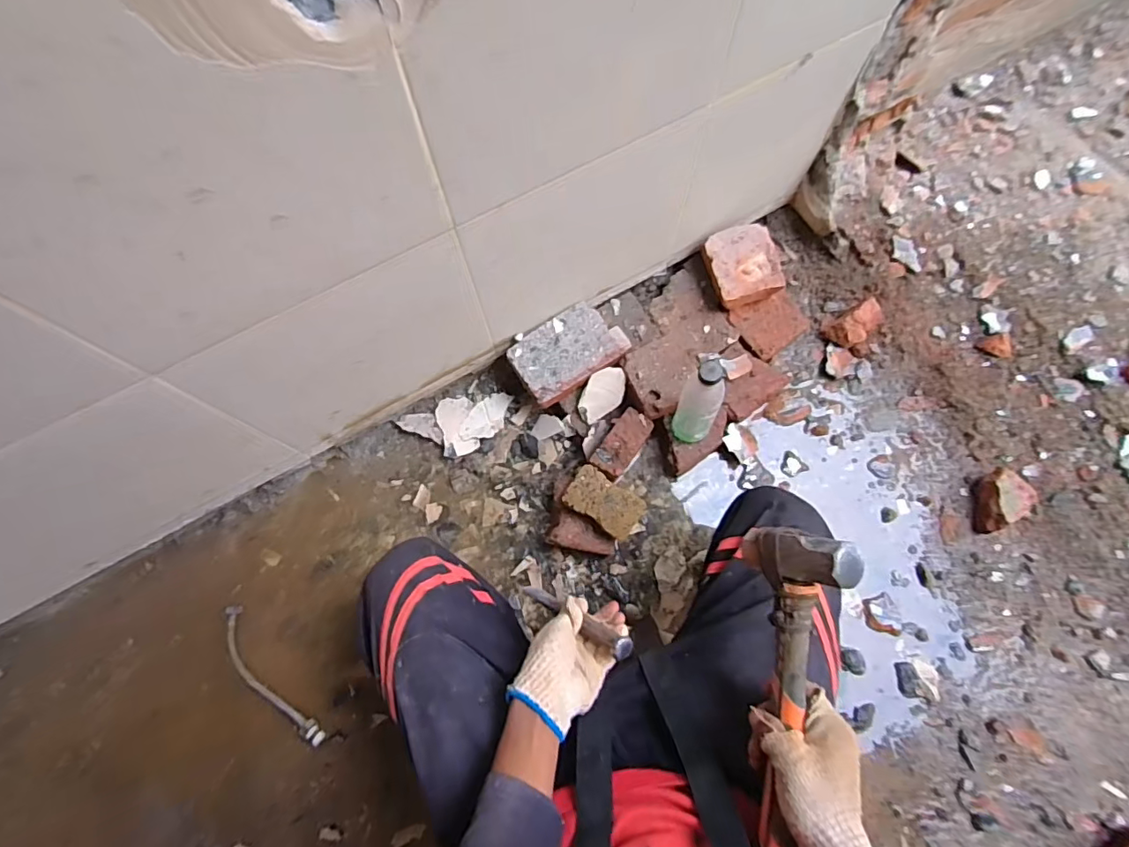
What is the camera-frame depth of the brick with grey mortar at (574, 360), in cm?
86.2
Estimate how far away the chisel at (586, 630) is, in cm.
60.3
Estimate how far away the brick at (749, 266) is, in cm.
89.2
